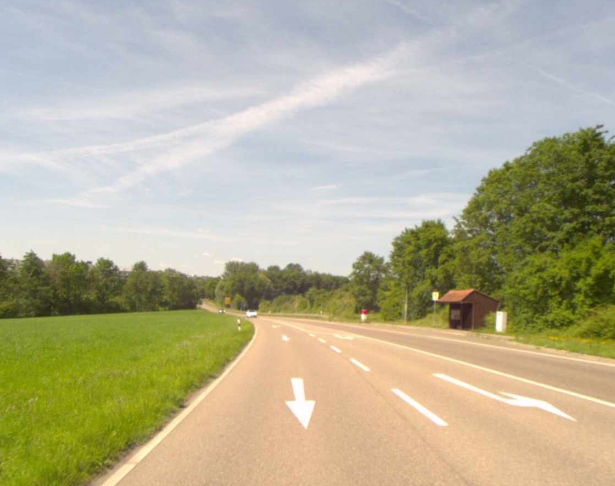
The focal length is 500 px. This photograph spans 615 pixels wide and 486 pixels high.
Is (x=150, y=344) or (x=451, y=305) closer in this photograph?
(x=150, y=344)

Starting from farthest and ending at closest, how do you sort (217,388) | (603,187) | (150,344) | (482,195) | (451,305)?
(482,195) → (451,305) → (603,187) → (150,344) → (217,388)

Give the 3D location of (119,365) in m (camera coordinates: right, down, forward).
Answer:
(-5.24, 3.45, 13.51)

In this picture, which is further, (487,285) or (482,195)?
(482,195)

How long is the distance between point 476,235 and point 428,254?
26.7 ft

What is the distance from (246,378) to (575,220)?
27.7 metres

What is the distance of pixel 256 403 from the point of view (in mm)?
8754

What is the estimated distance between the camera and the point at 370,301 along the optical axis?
67.2 meters

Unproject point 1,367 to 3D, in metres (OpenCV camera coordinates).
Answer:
(-7.68, 3.14, 12.16)

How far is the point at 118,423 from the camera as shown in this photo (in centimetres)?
622

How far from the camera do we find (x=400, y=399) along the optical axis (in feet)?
28.7

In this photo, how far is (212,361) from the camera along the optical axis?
45.7ft

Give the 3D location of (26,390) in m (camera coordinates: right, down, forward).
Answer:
(-5.52, 2.90, 9.43)

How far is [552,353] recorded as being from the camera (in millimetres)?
18165

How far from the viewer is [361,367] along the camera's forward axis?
13935 mm

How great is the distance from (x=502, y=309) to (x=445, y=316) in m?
10.6

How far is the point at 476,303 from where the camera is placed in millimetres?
36307

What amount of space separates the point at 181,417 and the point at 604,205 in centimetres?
3285

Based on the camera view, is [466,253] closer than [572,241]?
No

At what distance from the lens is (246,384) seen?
36.4 ft

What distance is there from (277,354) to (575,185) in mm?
23206

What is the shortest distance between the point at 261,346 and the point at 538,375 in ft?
44.8

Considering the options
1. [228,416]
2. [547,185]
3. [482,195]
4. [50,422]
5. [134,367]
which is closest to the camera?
[50,422]
